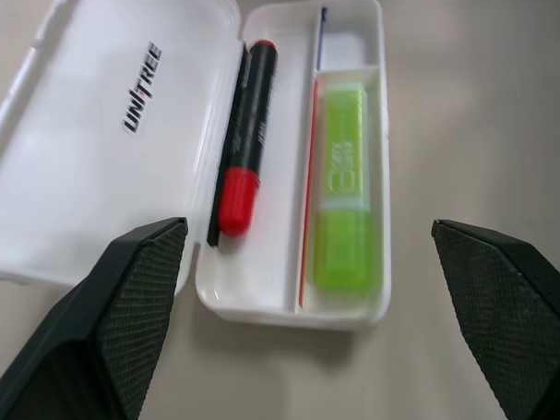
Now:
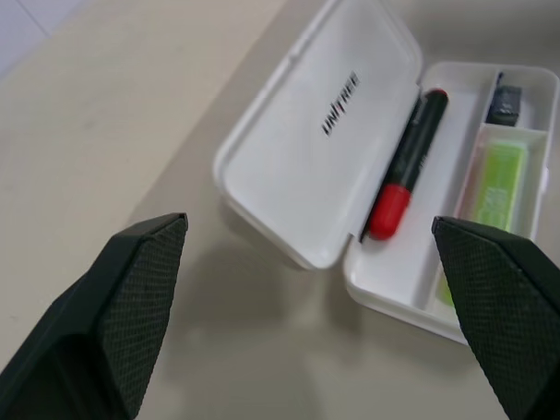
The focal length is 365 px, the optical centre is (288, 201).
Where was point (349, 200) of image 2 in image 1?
[185, 203]
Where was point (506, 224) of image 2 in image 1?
[358, 183]
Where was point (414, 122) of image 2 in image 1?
[243, 85]
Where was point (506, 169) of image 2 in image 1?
[346, 118]
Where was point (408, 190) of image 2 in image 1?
[251, 170]
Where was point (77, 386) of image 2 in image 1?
on the gripper
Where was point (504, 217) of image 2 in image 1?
[355, 174]
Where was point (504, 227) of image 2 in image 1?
[357, 185]
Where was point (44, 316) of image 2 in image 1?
on the gripper
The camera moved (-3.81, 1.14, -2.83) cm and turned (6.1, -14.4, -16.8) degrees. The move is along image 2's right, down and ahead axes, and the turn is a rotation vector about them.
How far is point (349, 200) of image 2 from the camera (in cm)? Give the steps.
Match in image 1: (185, 203)
Lens distortion: small
Without the rotation = (185, 203) rotated by (-6.1, 14.4, 16.8) degrees = (276, 225)
Parallax in x = 276 - 349 = -73 px
Pixels from centre = 276 - 288 = -12 px
Depth = (focal length × move right - pixels from centre × move ahead) / parallax = (365 × (-3.81) - (-12) × (-2.83)) / (-73) = (-1390.65 - 33.96) / (-73) = -1424.61 / (-73) = 19.5 cm
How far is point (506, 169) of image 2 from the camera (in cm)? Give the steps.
Match in image 1: (346, 118)
Lens distortion: small
Without the rotation = (346, 118) rotated by (-6.1, 14.4, 16.8) degrees = (461, 188)
Parallax in x = 461 - 506 = -45 px
Pixels from centre = 461 - 288 = 173 px
Depth = (focal length × move right - pixels from centre × move ahead) / parallax = (365 × (-3.81) - 173 × (-2.83)) / (-45) = (-1390.65 - (-489.59)) / (-45) = -901.06 / (-45) = 20.0 cm
